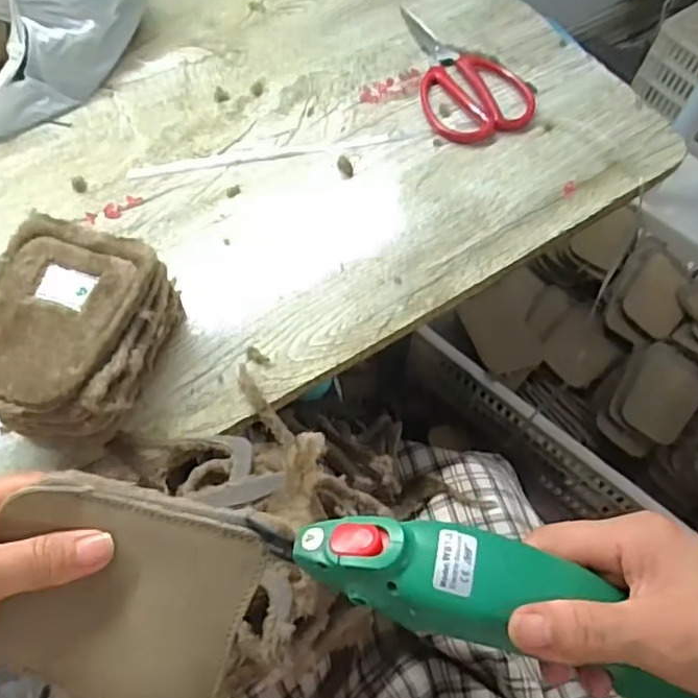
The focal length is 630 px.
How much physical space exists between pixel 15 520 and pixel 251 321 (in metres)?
0.231

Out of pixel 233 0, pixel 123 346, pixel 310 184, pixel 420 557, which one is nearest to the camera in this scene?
pixel 420 557

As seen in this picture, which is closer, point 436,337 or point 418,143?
point 418,143

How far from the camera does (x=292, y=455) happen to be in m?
0.345

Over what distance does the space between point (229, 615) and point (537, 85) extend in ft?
1.784

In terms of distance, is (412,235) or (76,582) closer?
(76,582)

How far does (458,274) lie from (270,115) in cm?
23.6

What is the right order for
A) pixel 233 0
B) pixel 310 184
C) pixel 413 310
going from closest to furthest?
pixel 413 310 < pixel 310 184 < pixel 233 0

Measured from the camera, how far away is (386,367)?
102.2 cm

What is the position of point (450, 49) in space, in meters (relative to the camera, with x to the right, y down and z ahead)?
(0.099, -0.294, 0.620)

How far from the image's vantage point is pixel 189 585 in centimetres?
27.3

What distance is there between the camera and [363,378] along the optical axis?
1015mm

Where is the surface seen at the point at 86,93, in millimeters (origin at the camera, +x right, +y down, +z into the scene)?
(-239, -233, 577)

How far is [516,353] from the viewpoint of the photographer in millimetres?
856

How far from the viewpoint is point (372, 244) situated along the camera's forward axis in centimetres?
50.3

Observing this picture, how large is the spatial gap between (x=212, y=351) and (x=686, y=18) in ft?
4.223

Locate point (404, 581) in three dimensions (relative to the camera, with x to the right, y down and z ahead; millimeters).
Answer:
(22, 92, 249)

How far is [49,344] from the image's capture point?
378 millimetres

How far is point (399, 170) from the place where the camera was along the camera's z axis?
1.784ft

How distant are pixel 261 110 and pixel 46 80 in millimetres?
184

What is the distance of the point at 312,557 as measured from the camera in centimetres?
26.4

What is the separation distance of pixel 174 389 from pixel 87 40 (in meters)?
0.345

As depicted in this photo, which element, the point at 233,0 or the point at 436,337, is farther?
the point at 436,337
